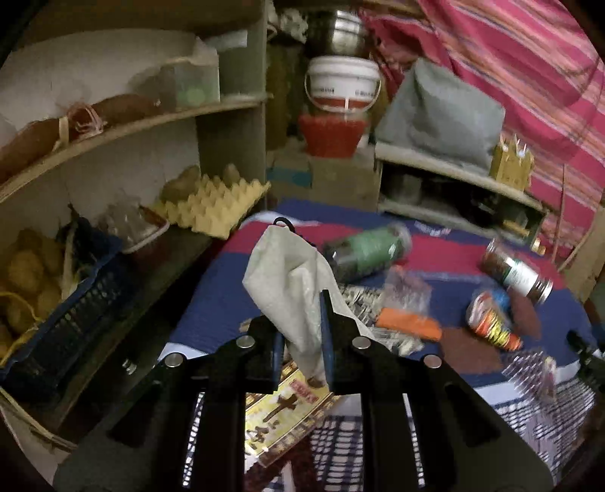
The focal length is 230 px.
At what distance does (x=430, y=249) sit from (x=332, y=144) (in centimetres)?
47.8

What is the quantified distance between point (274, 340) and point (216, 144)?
77.4 cm

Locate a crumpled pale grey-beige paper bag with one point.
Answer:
[291,280]

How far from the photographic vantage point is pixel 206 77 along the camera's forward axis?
1.356ft

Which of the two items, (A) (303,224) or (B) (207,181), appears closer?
(A) (303,224)

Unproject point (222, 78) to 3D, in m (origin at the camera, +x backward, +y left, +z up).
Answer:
(-0.565, 0.247, 0.502)

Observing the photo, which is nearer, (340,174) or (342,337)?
(342,337)

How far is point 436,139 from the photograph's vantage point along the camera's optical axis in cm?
70.1

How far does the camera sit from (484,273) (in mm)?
312

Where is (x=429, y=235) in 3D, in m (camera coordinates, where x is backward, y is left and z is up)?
(-0.383, -0.231, 0.011)

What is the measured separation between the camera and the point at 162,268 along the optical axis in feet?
1.393

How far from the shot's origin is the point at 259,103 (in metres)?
0.585

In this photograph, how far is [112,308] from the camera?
0.290 meters

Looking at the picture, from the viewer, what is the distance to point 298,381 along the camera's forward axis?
172 mm

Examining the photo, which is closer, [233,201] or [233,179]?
[233,201]

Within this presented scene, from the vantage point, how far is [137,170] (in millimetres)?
514

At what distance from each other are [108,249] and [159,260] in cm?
16.4

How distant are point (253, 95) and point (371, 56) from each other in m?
0.712
